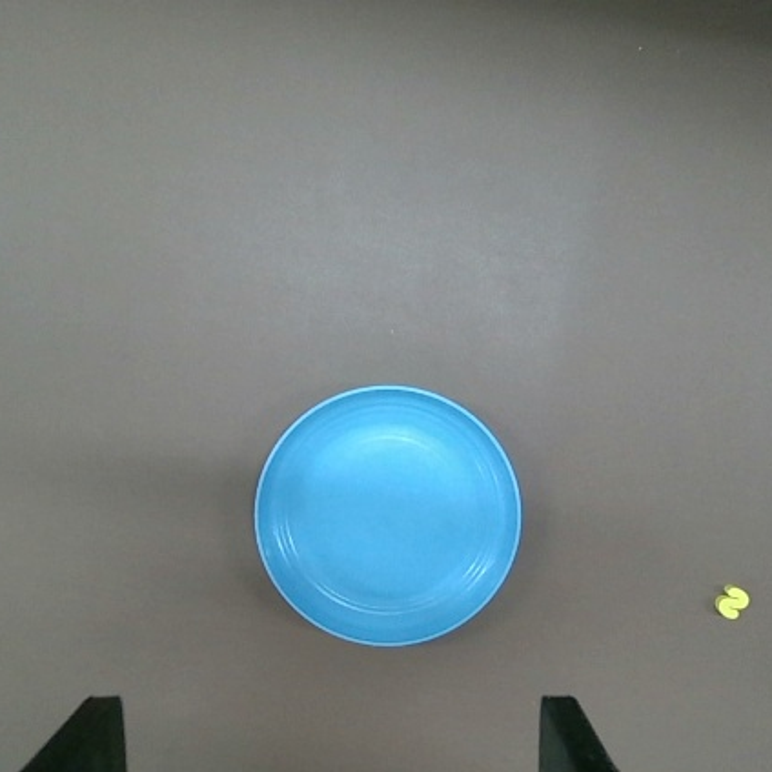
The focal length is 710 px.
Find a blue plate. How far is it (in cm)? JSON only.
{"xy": [386, 496], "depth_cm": 54.2}
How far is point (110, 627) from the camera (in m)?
0.56
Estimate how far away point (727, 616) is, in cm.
55.7
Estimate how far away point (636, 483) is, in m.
0.55
